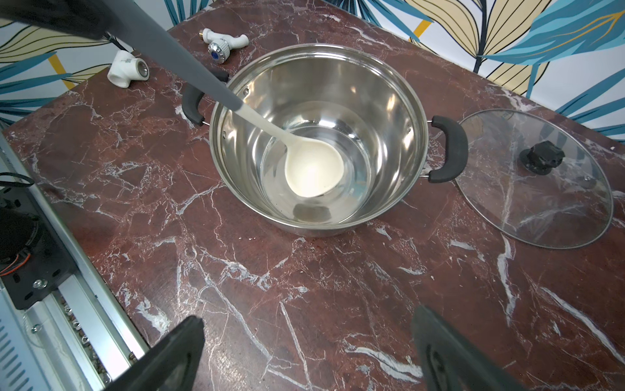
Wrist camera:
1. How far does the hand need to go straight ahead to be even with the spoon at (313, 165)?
8 inches ahead.
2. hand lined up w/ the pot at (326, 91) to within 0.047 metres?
no
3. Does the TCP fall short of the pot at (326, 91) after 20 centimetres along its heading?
yes
